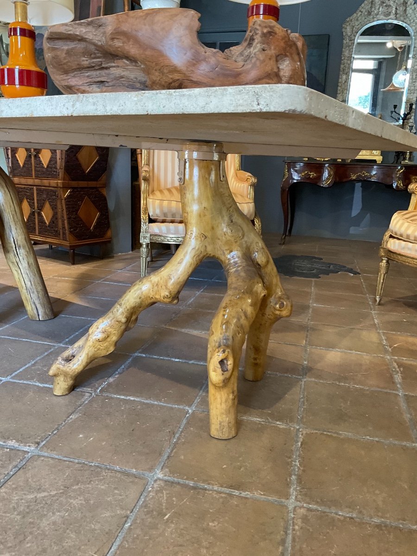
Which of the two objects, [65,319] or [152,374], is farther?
[65,319]

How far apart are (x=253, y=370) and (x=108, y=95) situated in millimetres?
973

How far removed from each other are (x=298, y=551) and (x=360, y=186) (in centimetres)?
425

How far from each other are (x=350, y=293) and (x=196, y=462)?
1812mm

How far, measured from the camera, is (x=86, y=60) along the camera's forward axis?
950mm

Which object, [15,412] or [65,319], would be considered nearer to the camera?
[15,412]

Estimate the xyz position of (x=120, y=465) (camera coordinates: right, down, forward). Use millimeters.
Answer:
(-202, 431, 967)

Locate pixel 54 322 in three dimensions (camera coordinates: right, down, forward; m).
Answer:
(-0.69, 0.20, 1.89)

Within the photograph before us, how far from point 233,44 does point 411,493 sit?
4589mm

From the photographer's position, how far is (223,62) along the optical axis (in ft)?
2.79

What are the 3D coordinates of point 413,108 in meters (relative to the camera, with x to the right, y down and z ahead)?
(2.05, -1.70, 4.22)

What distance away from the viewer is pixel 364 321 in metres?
2.05

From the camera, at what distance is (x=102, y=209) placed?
3143mm

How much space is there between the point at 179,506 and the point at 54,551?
0.24 metres

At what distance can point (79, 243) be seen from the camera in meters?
2.97

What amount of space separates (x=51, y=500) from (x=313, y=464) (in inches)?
23.1

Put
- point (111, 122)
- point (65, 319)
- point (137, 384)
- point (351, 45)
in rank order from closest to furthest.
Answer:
point (111, 122) < point (137, 384) < point (65, 319) < point (351, 45)

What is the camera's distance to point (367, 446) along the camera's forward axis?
1.08m

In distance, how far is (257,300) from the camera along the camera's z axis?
3.70ft

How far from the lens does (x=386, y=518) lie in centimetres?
85

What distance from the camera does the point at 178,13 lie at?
0.84 meters

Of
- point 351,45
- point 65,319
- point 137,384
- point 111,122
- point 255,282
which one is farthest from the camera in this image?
point 351,45

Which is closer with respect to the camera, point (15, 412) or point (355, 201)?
point (15, 412)
